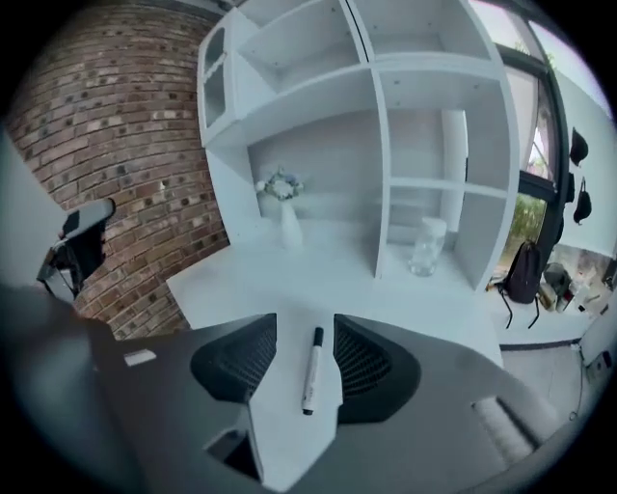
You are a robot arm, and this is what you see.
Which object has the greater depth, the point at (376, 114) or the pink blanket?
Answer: no pink blanket in this image
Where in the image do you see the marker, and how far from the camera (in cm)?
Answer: (311, 371), 18.7 cm
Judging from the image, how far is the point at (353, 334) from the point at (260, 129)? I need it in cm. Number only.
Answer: 70.0
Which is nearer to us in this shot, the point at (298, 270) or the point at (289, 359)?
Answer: point at (289, 359)
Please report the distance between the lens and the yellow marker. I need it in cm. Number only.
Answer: not found
